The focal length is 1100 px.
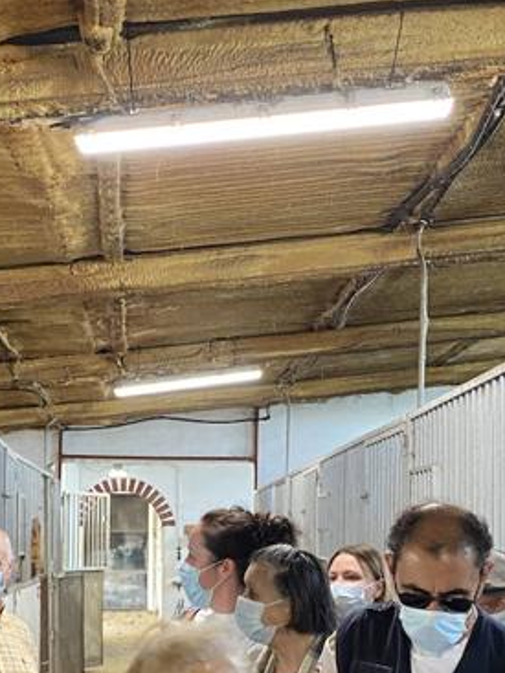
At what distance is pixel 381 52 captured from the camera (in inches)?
155

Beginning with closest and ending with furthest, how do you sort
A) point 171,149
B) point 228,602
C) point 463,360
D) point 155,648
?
1. point 155,648
2. point 228,602
3. point 171,149
4. point 463,360

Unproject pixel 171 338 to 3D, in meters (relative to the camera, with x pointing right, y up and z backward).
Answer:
(-0.74, -0.03, -10.03)

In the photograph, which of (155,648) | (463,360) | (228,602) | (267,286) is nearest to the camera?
(155,648)

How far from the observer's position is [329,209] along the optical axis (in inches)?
255

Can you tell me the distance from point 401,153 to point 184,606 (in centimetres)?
248

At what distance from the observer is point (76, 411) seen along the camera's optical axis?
1424 centimetres

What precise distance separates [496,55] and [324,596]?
83.5 inches

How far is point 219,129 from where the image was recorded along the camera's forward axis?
4275 millimetres

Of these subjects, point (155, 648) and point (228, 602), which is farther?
point (228, 602)

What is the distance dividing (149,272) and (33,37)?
9.93 feet

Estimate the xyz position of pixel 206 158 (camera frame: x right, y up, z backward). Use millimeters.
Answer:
(-220, 808, -5255)

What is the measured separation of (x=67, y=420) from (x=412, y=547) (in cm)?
1317

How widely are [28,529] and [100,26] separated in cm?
590

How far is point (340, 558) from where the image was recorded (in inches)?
166

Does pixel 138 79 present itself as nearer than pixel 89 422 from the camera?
Yes

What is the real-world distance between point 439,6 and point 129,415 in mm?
11569

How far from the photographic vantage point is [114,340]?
9.63 metres

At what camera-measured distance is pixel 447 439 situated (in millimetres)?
5016

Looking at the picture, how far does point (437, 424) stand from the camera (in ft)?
17.0

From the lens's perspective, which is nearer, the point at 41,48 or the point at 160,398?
the point at 41,48

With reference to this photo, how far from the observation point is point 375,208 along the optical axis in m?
6.54

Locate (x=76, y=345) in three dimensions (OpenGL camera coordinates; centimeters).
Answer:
(-156, -9, -970)
